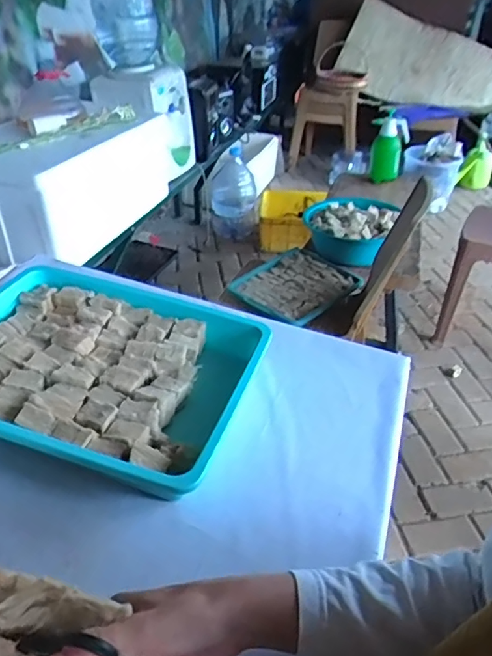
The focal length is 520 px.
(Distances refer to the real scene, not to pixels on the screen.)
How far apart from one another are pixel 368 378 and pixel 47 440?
0.38 meters

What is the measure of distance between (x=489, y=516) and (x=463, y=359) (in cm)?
67.7

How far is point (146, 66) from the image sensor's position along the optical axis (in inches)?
77.86

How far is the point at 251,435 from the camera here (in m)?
0.55

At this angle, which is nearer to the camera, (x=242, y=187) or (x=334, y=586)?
(x=334, y=586)

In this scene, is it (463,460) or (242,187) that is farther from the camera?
(242,187)

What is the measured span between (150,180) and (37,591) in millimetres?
2131

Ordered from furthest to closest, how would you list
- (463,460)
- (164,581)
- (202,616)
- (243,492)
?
(463,460) → (243,492) → (164,581) → (202,616)

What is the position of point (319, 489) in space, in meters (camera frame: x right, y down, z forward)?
(0.072, 0.159, 0.508)

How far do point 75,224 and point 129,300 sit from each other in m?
1.98

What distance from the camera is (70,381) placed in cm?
54.3

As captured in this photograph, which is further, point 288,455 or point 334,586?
point 288,455

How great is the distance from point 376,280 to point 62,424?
4.163ft

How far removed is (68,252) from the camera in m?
2.53

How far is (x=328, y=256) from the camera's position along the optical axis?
1602mm

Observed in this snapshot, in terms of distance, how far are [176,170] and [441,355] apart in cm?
131.1

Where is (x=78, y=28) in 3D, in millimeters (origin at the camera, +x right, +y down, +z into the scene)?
(-713, -1276, 2208)

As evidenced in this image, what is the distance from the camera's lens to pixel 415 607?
1.163ft

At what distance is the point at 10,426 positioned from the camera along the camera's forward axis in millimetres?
477

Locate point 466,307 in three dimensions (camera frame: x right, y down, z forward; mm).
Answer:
(923, -86, 2167)

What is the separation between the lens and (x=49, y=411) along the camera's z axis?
0.51 meters

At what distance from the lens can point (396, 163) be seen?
2.31 m

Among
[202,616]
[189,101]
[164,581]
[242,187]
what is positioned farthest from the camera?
[242,187]
